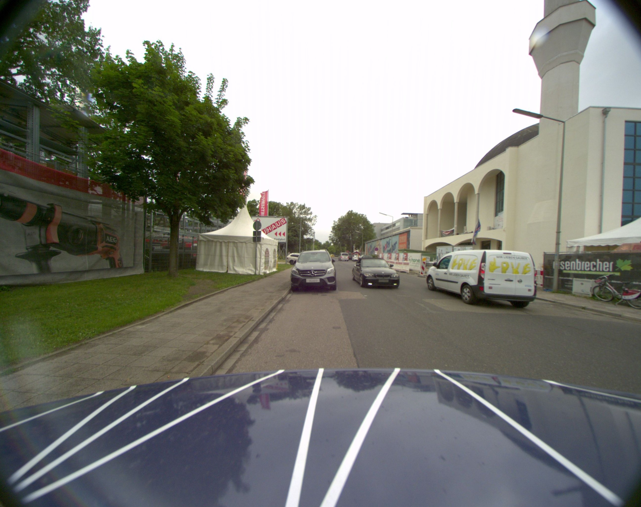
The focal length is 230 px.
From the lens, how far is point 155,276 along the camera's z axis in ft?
36.8

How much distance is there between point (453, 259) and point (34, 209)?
45.4 feet

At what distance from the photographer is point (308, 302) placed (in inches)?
309

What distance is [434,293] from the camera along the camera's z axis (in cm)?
945

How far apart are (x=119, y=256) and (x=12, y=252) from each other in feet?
10.9

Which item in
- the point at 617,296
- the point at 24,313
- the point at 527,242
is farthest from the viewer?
the point at 527,242

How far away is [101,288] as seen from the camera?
7771 millimetres

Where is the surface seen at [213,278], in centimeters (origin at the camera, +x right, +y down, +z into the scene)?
(-567, 117, 1176)

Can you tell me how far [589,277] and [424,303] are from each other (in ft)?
27.4

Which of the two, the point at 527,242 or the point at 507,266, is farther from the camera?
the point at 527,242

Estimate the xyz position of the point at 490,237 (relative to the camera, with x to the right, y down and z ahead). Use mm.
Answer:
(17174, -1921, 22930)

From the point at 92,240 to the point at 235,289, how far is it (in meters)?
5.62

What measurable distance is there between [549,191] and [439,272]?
15915 millimetres

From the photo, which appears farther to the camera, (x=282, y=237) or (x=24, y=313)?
(x=282, y=237)

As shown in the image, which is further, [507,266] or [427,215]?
[427,215]

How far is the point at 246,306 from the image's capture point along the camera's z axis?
6.82 meters

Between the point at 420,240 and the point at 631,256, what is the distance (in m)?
35.7

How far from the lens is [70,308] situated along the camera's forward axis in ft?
17.9

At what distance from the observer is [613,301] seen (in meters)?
8.69

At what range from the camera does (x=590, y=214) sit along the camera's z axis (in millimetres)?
14934

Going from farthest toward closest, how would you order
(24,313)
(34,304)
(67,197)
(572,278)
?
(572,278)
(67,197)
(34,304)
(24,313)

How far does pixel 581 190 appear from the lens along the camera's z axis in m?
15.2

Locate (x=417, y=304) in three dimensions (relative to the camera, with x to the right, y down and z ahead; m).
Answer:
(3.20, 1.63, 7.50)
